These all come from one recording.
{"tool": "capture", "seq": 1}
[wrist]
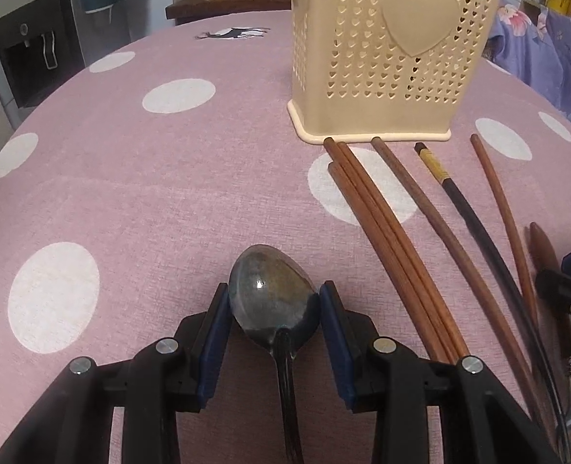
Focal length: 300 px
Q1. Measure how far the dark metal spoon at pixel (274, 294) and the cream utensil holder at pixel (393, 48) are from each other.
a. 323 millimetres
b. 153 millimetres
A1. b. 153 millimetres

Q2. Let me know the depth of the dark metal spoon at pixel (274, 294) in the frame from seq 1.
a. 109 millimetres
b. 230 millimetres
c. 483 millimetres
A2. a. 109 millimetres

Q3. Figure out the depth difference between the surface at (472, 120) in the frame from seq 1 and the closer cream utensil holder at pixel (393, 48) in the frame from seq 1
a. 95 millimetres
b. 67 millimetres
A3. a. 95 millimetres

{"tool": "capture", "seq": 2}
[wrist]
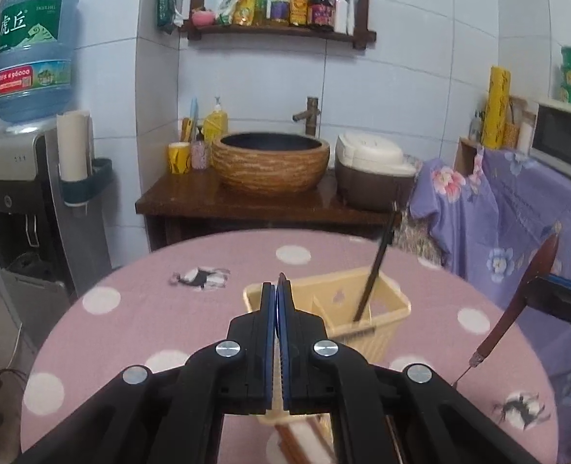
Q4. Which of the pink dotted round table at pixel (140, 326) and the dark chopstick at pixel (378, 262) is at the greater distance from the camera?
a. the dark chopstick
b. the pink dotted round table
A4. b. the pink dotted round table

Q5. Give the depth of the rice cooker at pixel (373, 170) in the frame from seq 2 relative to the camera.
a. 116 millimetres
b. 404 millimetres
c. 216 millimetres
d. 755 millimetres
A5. d. 755 millimetres

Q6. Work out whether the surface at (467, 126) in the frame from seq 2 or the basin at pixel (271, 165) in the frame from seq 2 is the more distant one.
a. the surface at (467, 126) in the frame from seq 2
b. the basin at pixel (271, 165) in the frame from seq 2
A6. a. the surface at (467, 126) in the frame from seq 2

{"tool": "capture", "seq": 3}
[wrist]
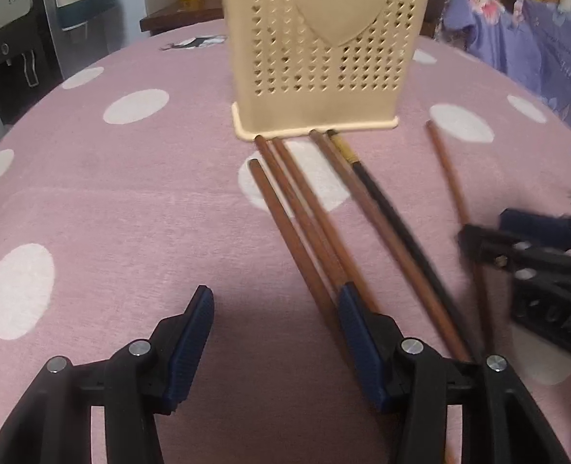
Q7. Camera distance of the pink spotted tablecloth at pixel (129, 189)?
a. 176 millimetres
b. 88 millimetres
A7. a. 176 millimetres

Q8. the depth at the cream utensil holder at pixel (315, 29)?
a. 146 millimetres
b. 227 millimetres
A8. a. 146 millimetres

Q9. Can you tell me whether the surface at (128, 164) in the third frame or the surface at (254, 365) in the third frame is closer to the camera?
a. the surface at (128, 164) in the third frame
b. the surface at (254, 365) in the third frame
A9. b. the surface at (254, 365) in the third frame

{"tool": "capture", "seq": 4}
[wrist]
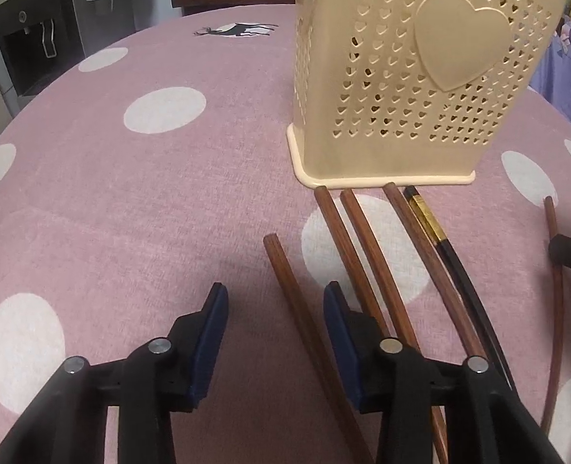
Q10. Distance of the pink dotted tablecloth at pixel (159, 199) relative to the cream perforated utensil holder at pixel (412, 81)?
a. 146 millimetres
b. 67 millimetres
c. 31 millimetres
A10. a. 146 millimetres

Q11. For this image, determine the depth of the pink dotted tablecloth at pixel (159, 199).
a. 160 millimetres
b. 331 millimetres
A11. a. 160 millimetres

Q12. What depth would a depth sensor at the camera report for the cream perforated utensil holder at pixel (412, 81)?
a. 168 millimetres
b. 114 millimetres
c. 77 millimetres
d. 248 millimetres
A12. b. 114 millimetres

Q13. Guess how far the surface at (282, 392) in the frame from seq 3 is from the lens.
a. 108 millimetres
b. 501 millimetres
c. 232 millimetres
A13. a. 108 millimetres

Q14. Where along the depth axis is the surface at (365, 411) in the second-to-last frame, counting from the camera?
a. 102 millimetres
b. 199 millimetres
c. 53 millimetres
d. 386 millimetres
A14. a. 102 millimetres

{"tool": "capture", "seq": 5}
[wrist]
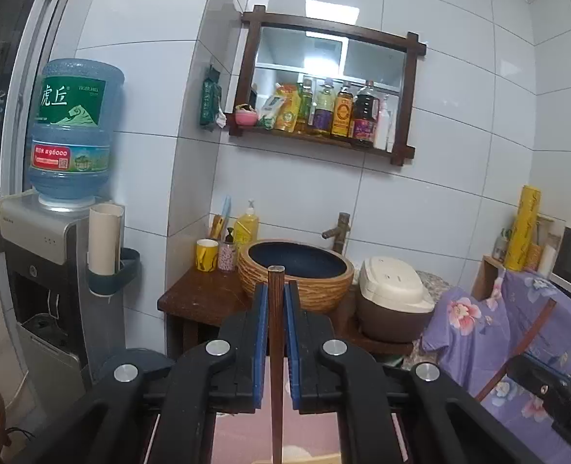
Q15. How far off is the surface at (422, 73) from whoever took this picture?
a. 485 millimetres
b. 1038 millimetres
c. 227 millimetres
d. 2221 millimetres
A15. b. 1038 millimetres

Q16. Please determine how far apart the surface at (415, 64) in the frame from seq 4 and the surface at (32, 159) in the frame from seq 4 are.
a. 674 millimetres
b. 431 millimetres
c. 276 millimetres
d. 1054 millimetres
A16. c. 276 millimetres

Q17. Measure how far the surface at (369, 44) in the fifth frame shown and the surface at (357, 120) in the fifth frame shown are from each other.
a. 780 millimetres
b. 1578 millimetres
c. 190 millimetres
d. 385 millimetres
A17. d. 385 millimetres

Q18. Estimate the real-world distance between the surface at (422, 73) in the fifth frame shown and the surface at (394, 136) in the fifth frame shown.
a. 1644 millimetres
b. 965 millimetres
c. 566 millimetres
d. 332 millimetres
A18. d. 332 millimetres

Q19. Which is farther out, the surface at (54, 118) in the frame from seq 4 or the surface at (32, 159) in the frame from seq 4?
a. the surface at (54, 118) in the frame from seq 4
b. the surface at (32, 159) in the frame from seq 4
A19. a. the surface at (54, 118) in the frame from seq 4

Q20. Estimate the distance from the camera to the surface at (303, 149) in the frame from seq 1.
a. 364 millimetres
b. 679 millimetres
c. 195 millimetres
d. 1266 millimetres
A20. c. 195 millimetres

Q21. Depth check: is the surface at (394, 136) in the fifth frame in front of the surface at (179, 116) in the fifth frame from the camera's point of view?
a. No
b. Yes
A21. a. No

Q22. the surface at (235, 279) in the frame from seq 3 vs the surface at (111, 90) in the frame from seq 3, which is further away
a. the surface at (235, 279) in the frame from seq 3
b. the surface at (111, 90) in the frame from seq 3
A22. b. the surface at (111, 90) in the frame from seq 3

